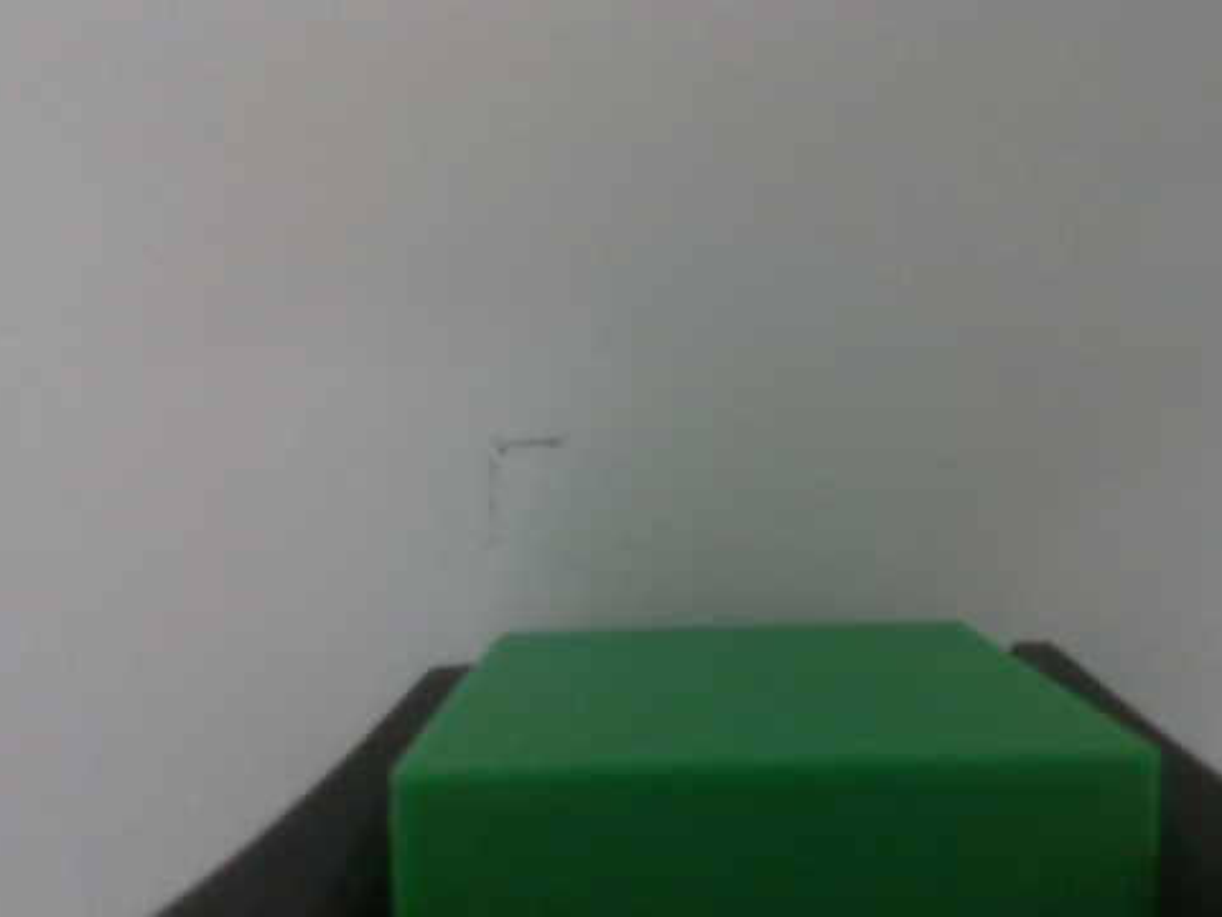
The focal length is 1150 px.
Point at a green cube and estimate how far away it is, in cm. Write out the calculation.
Pixel: (790, 773)
Edge pixels: (395, 770), (1157, 770)
Size in pixels = 1157 − 395 = 762 px
Physical size ≈ 5.8 cm
Depth = focal length × physical size ÷ size in pixels = 1150 × 5.8 ÷ 762 = 8.8 cm
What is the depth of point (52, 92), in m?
0.138
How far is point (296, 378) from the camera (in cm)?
14.0
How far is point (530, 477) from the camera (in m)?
0.142
